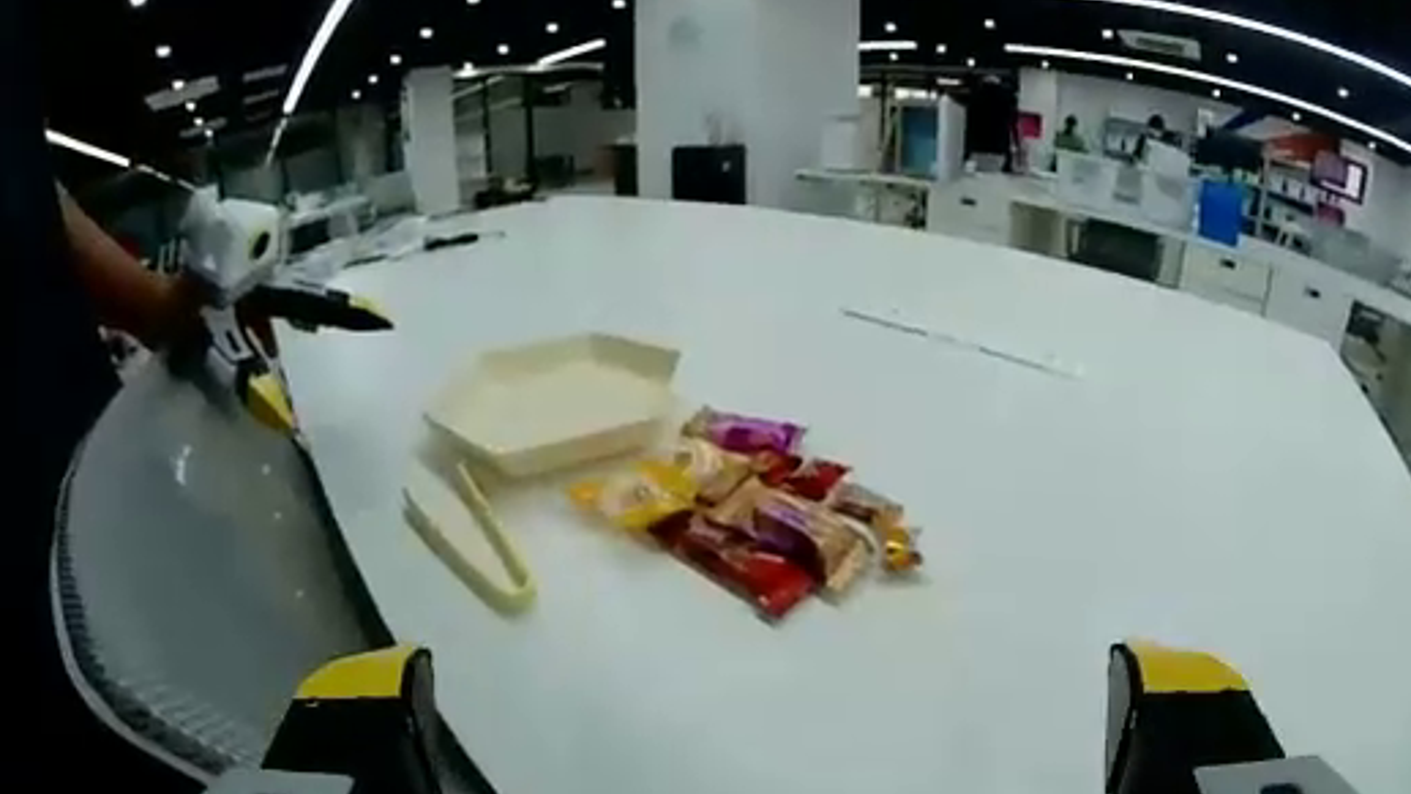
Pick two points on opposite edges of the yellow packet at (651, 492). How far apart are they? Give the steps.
Real span ≈ 6.1 cm
Opposite edges: (596, 512), (691, 478)
Span in the image = √((691 - 596)² + (512 - 478)²) = 101 px
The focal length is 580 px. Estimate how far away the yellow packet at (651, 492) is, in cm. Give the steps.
Depth = focal length × real span / span in the image = 580 × 6.1 / 101 = 35.0 cm
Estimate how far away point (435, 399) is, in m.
0.419
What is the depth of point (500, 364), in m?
0.495
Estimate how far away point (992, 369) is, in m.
0.550
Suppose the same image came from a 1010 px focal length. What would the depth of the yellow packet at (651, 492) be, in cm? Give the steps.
Depth = focal length × real span / span in the image = 1010 × 6.1 / 101 = 61.0 cm
